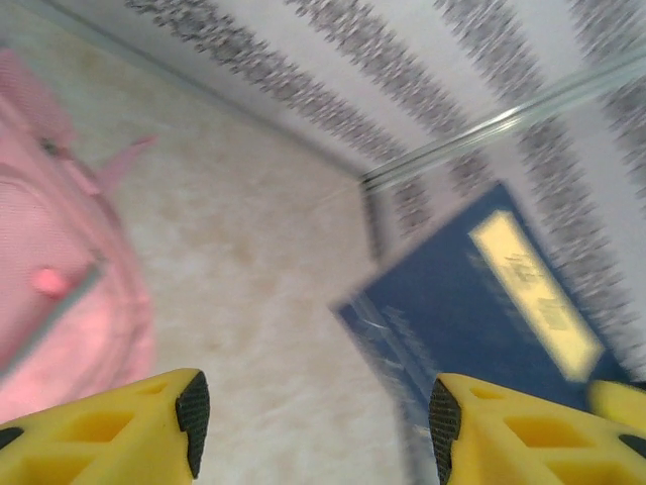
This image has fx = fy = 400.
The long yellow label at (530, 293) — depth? 0.203m
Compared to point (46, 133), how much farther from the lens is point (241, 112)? 0.318m
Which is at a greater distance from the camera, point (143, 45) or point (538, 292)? point (143, 45)
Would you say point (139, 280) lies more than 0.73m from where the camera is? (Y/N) N
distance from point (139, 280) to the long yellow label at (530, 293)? 0.295m
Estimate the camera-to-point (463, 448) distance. 0.074m
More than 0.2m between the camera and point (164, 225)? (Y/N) Y
